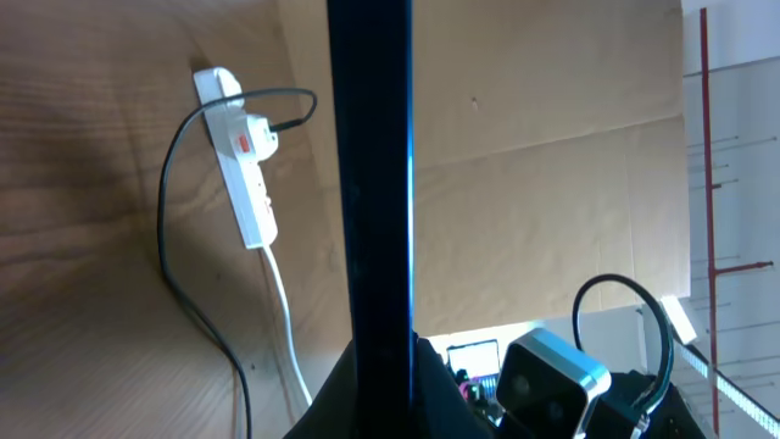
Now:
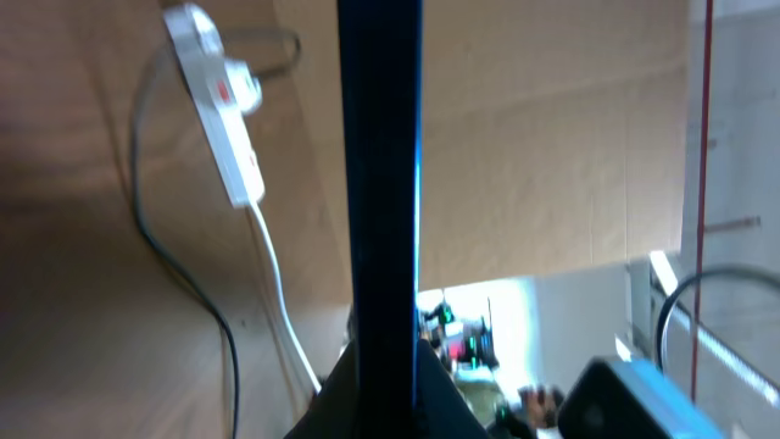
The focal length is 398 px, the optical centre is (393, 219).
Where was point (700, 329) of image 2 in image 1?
[719, 379]
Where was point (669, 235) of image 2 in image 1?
[678, 280]
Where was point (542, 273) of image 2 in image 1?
[552, 317]
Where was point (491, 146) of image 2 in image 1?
[497, 191]
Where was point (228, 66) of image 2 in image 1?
[249, 120]
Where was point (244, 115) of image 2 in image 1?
[260, 163]
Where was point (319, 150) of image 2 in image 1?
[329, 194]
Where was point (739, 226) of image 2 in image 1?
[751, 269]
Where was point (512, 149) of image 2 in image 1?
[517, 194]
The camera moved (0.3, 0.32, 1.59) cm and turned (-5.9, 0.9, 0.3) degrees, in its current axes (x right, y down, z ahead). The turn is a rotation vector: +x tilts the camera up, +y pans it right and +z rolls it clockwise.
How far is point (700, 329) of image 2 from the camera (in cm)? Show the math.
Match in image 1: (719, 379)
Lens distortion: small
Without the rotation = (719, 379) rotated by (5.9, -0.9, -0.3) degrees = (698, 330)
Parallax in x = 698 − 700 = -2 px, too small to triangulate
Depth by eye ≈ 323.1 cm
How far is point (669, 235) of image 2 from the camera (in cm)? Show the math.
Match in image 1: (678, 280)
Lens distortion: small
Without the rotation = (678, 280) rotated by (5.9, -0.9, -0.3) degrees = (666, 237)
Parallax in x = 666 − 669 = -3 px, too small to triangulate
Depth by eye ≈ 90.3 cm
